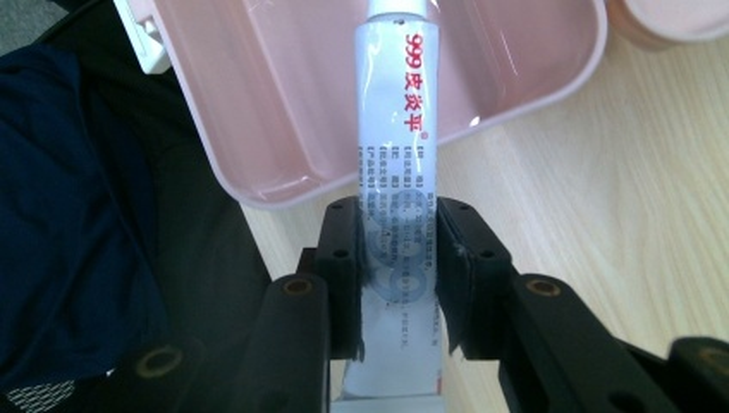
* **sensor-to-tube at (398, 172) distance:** 95 millimeters
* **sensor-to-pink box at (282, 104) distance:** 278 millimeters
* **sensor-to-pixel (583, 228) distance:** 265 millimeters
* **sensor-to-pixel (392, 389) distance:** 101 millimeters
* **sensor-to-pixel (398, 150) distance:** 94 millimeters
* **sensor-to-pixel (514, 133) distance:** 266 millimeters
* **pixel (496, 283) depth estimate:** 75 millimeters
